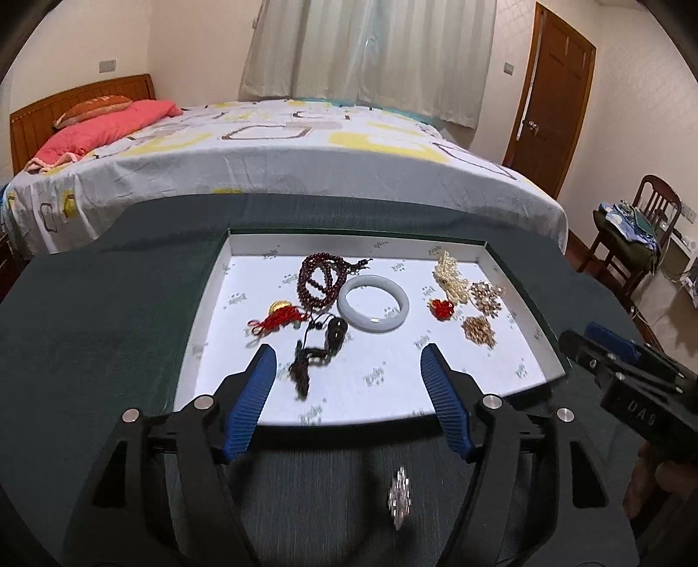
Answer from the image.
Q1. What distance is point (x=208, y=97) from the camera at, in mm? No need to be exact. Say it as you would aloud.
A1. one thousand four hundred fifteen millimetres

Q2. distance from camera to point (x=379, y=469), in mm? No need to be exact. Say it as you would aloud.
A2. one hundred forty-eight millimetres

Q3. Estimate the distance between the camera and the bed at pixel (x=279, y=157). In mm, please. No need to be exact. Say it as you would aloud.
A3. four hundred sixty-two millimetres

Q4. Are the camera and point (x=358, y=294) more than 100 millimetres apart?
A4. yes

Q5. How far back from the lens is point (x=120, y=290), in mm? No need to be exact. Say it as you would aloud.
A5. two hundred twenty-five millimetres

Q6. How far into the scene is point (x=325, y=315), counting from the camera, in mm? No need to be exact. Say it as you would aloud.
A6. two hundred forty-five millimetres

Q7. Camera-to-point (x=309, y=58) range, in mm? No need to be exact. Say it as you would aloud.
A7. one thousand two hundred fifty-nine millimetres

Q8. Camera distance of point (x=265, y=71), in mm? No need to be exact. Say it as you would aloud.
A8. one thousand three hundred eight millimetres

